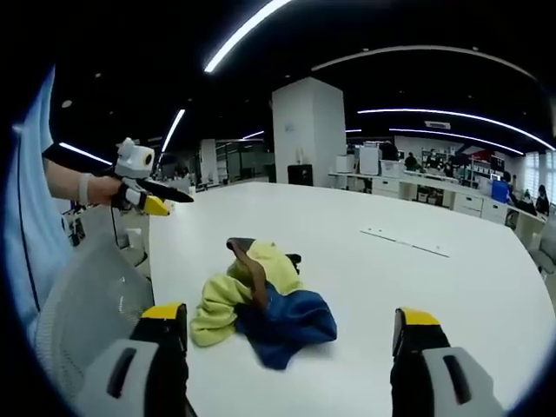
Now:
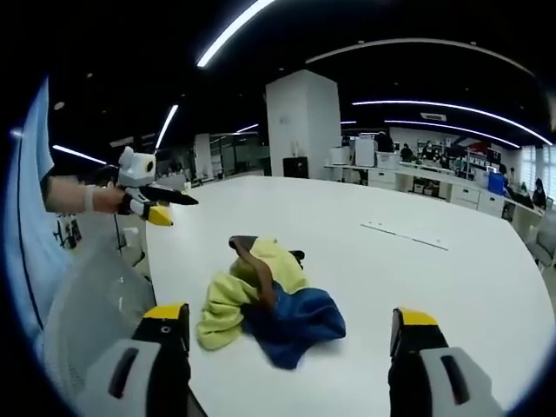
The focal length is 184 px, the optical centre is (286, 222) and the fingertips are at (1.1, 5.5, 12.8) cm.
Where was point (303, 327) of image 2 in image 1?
[295, 328]
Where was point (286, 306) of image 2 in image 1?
[278, 307]
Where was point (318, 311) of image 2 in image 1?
[310, 313]
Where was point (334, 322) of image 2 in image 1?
[325, 324]
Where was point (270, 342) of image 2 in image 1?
[262, 343]
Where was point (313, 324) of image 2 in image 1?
[304, 325]
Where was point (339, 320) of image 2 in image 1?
[330, 322]
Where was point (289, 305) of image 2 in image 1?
[282, 306]
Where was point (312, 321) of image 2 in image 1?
[303, 322]
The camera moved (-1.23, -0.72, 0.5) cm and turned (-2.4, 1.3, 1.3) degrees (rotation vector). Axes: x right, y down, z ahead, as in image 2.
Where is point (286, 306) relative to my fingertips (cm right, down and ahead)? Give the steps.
In image 1: (278, 307)
Lens distortion: small
With the camera's turn undone = (278, 307) rotated by (2.4, -1.3, -1.3) degrees = (276, 298)
Disparity in x = 276 - 286 = -10 px
Pixels from centre = 276 - 286 = -10 px
Depth = (focal length * move right - pixels from centre * move ahead) / disparity = (184 * (-1.23) - (-10) * 0.5) / (-10) = (-226.32 - (-5)) / (-10) = -221.32 / (-10) = 22.1 cm
Right of the camera: about -0.1 cm
Down from the camera: about 10.8 cm
From the fingertips = (right, down, depth) - fingertips = (-0.1, 10.8, 22.1) - (1.1, 5.5, 12.8) = (-1.2, 5.3, 9.3) cm
Between the fingers? no
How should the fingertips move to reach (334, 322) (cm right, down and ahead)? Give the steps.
In image 1: (325, 324)
Lens distortion: large, but it has little effect on this depth
With the camera's turn undone = (325, 324) rotated by (2.4, -1.3, -1.3) degrees = (322, 313)
Disparity in x = 322 - 334 = -12 px
Pixels from centre = 322 - 286 = 36 px
Depth = (focal length * move right - pixels from centre * move ahead) / disparity = (184 * (-1.23) - 36 * 0.5) / (-12) = (-226.32 - 18) / (-12) = -244.32 / (-12) = 20.4 cm
Right of the camera: about 6.0 cm
Down from the camera: about 12.8 cm
From the fingertips = (right, down, depth) - fingertips = (6.0, 12.8, 20.4) - (1.1, 5.5, 12.8) = (4.9, 7.3, 7.6) cm
Between the fingers? no
